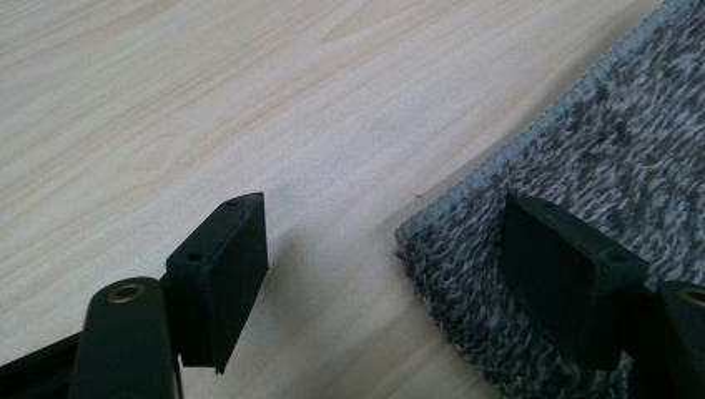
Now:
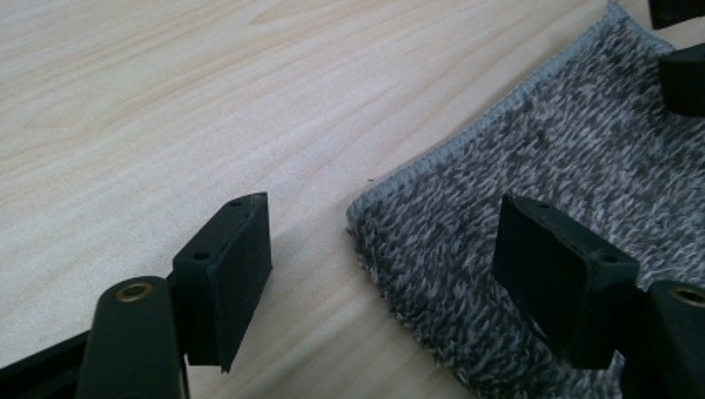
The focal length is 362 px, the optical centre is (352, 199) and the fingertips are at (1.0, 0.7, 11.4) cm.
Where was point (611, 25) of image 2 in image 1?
out of view
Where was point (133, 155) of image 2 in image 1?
[214, 195]
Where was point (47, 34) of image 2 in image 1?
[132, 76]
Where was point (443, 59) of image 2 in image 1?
[538, 62]
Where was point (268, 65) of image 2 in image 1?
[341, 88]
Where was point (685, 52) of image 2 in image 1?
out of view
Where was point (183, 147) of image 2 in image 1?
[261, 184]
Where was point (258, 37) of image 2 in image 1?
[329, 57]
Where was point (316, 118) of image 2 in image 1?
[395, 147]
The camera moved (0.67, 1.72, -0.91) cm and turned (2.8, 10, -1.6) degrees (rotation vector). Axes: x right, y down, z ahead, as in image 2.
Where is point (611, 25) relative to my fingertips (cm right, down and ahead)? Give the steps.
Same point in image 1: out of view, so can't triangulate
Depth by eye ≈ 15.9 cm
Right of the camera = (x - centre x) × depth / focal length = (611 - 352) × 15.9 / 362 = 11.4 cm
Down from the camera = (y - centre y) × depth / focal length = (25 - 199) × 15.9 / 362 = -7.6 cm
Offset = (right, down, depth) - fingertips = (11.4, -7.6, 15.9) - (1.0, 0.7, 11.4) = (10.4, -8.3, 4.5) cm
Between the fingers? no
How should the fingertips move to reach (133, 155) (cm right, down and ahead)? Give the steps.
Same point in image 1: (214, 195)
Lens distortion: small
Corrected for the turn = (214, 195) rotated by (-2.8, -10, 1.6) degrees = (135, 208)
Disparity in y = 208 - 155 = 53 px
Pixels from centre = 208 - 199 = 9 px
Depth = (focal length × move down - pixels from centre × move ahead) / disparity = (362 × 1.72 - 9 × (-0.91)) / 53 = (622.64 - (-8.19)) / 53 = 630.83 / 53 = 11.9 cm
Right of the camera = (x - centre x) × depth / focal length = (133 - 352) × 11.9 / 362 = -7.2 cm
Down from the camera = (y - centre y) × depth / focal length = (155 - 199) × 11.9 / 362 = -1.4 cm
Offset = (right, down, depth) - fingertips = (-7.2, -1.4, 11.9) - (1.0, 0.7, 11.4) = (-8.2, -2.1, 0.5) cm
Between the fingers? no
